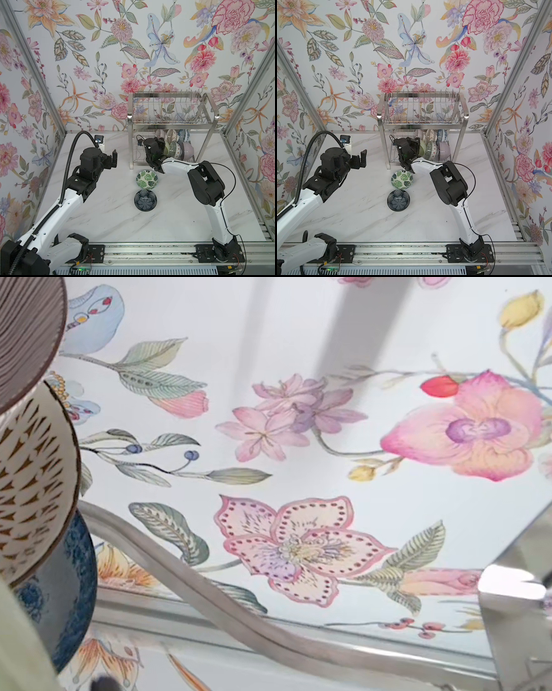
the surface at (72, 641) distance from viewpoint (mm)	247
the surface at (210, 514) distance from viewpoint (mm)	532
the surface at (547, 688) distance from viewpoint (mm)	336
the surface at (332, 504) distance from viewpoint (mm)	518
